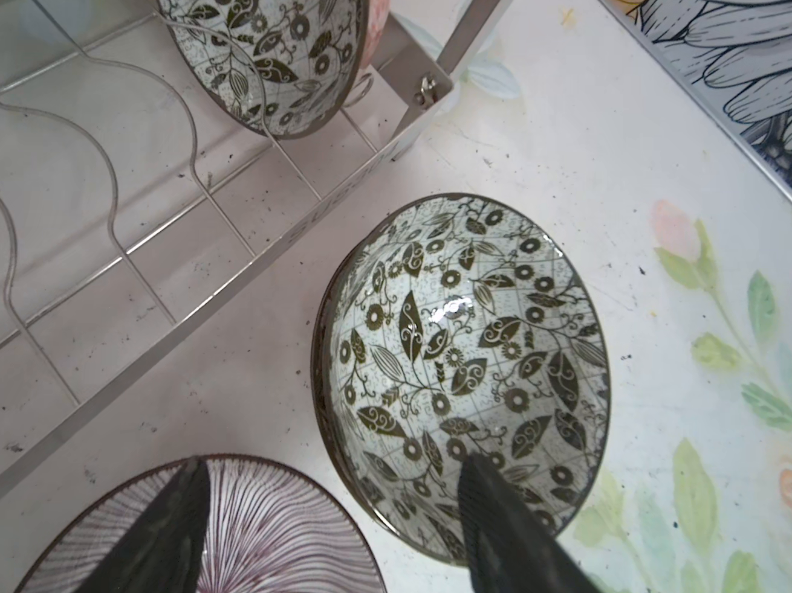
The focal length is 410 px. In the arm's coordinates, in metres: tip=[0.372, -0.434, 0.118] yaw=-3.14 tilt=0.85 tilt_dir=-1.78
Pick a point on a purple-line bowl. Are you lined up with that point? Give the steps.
Purple-line bowl: pixel (286, 541)
Where the gripper would land if lowered vertically: (303, 464)
Error right in the picture ≈ -0.001 m
Error up in the picture ≈ -0.027 m
Picture right, in the arm's axes = (cos(yaw), sin(yaw)) = (cos(-3.14), sin(-3.14)) = (-1.000, -0.002)
Picture up, in the arm's axes = (-sin(yaw), cos(yaw)) = (0.002, -1.000)
Move = error right × picture right + error up × picture up = -0.001 × (-1.000, -0.002) + (-0.027) × (0.002, -1.000) = (0.001, 0.027) m
Goal = tip + move = (0.372, -0.434) + (0.001, 0.027) = (0.373, -0.407) m
Distance to move = √(0.001² + 0.027²) = 0.027 m
Lined up (within 0.02 m)? 0.027 ≥ 0.02, so no
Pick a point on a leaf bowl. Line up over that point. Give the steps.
Leaf bowl: pixel (463, 352)
Where the gripper would land if lowered vertically: (303, 464)
Error right in the picture ≈ 0.081 m
Error up in the picture ≈ 0.040 m
Picture right, in the arm's axes = (cos(yaw), sin(yaw)) = (cos(-3.14), sin(-3.14)) = (-1.000, -0.002)
Picture up, in the arm's axes = (-sin(yaw), cos(yaw)) = (0.002, -1.000)
Move = error right × picture right + error up × picture up = 0.081 × (-1.000, -0.002) + 0.040 × (0.002, -1.000) = (-0.081, -0.040) m
Goal = tip + move = (0.372, -0.434) + (-0.081, -0.040) = (0.291, -0.474) m
Distance to move = √((-0.081)² + (-0.040)²) = 0.090 m
Lined up to begin with (within 0.02 m)? 0.090 ≥ 0.02, so no
